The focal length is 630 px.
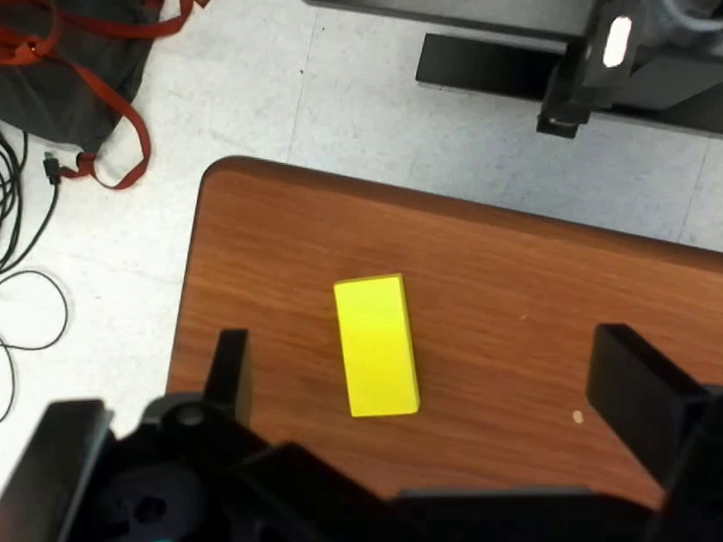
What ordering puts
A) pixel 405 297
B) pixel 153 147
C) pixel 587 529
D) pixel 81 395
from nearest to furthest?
pixel 587 529 < pixel 405 297 < pixel 153 147 < pixel 81 395

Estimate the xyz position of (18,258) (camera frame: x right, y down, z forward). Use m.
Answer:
(-0.671, -0.024, 1.191)

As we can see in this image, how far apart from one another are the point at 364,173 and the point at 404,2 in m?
0.726

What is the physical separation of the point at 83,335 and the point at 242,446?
1.202 meters

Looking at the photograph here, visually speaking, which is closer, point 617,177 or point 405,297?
point 405,297

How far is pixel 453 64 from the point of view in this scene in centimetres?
98.7

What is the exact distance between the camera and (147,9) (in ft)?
3.516

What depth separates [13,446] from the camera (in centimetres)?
124.7

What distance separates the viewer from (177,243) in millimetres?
1120

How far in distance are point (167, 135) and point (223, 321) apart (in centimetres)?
88.7

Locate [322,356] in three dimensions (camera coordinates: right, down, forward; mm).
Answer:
(-18, 40, 293)

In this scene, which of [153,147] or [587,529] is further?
[153,147]

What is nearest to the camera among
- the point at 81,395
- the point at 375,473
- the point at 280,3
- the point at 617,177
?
the point at 375,473

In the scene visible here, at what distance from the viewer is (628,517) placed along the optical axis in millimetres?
93

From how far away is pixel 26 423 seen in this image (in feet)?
4.050

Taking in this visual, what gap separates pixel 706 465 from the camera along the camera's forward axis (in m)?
0.096

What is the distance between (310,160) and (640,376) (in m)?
0.951

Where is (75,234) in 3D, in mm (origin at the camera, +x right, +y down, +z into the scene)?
(-541, -68, 1158)

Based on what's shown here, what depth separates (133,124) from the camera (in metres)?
1.095

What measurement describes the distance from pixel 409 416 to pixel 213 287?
0.362 feet

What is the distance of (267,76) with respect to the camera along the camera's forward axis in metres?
1.055

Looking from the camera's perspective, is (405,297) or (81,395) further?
(81,395)

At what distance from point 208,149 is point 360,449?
2.915 feet
